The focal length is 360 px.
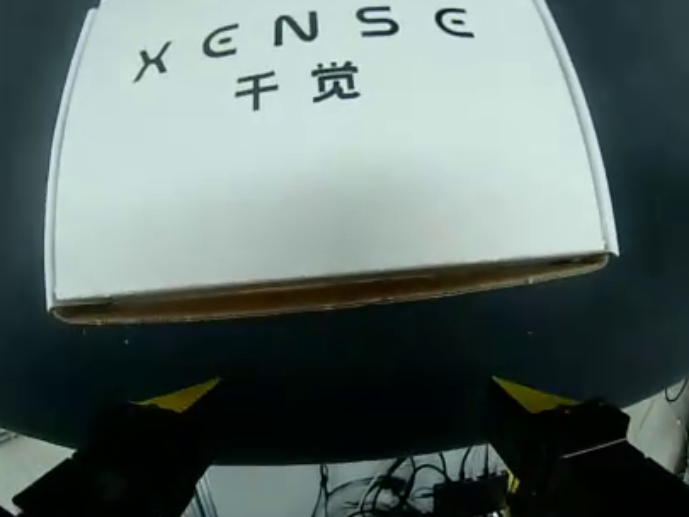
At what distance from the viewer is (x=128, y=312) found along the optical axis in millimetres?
104

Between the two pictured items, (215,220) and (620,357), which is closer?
(215,220)

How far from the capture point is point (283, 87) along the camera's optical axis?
0.321 ft

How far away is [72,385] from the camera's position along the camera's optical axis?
0.139 metres

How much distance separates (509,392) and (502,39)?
0.117m

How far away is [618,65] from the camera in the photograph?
0.144 meters

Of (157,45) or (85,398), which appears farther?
(85,398)

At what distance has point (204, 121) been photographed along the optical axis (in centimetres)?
9.8

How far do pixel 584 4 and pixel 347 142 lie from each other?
20.9 cm

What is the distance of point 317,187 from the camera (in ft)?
0.314

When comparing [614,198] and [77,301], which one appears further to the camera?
[614,198]

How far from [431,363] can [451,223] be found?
66 millimetres

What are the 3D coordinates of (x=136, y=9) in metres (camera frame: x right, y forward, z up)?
(-0.087, 0.103, 0.103)

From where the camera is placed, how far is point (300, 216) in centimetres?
9.5

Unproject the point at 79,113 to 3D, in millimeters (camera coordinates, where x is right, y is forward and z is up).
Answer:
(-101, 100, 55)

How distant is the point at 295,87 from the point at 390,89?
0.028m

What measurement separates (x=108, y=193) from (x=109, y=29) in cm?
7.7

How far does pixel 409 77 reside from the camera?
0.098m

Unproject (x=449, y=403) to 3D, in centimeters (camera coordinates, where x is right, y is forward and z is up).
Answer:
(4.3, 13.4, -6.0)

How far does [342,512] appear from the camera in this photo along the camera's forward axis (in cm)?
74.5

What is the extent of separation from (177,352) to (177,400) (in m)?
0.055
